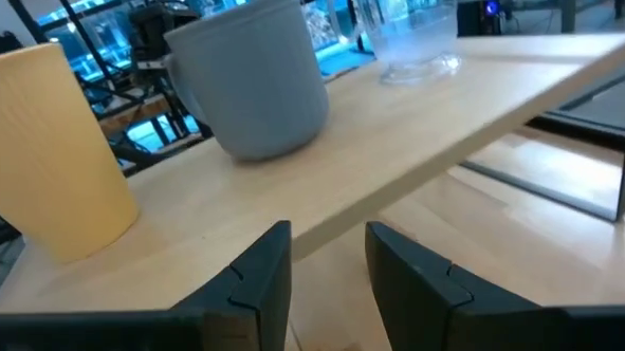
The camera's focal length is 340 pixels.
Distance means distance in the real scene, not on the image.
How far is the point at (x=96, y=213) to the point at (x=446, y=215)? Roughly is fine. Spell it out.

thirty centimetres

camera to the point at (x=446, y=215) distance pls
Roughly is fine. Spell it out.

thirty-five centimetres

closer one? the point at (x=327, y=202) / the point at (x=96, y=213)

the point at (x=327, y=202)

